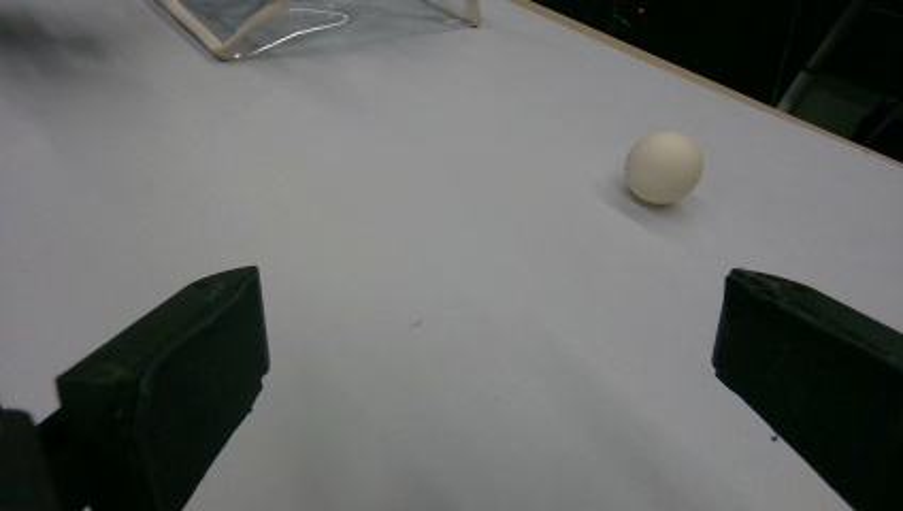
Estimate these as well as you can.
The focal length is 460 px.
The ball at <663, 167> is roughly 3.9 cm across.
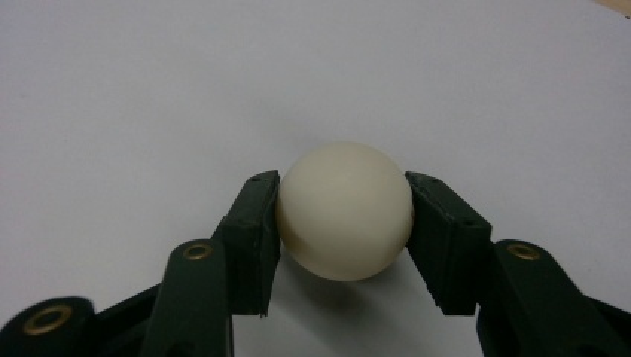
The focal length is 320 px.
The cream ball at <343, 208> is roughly 3.4 cm across.
